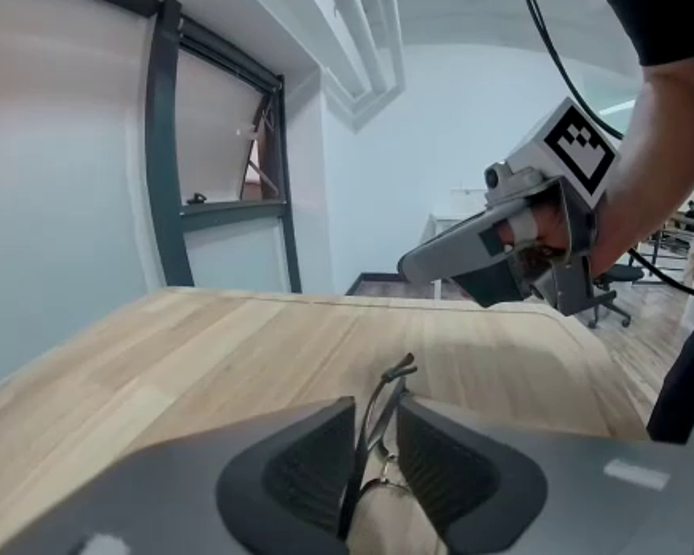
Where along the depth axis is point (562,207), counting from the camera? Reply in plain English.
The depth of point (562,207) is 12cm.
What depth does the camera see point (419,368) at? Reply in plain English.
The camera is separated from point (419,368) by 20cm.
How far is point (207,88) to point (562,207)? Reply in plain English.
The Euclidean distance from point (207,88) to point (562,207) measures 152cm.
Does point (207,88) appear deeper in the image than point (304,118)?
no
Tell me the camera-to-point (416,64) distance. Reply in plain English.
The range from the camera to point (416,64) is 190cm.
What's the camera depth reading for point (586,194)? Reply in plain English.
From the lens, point (586,194) is about 11cm away.
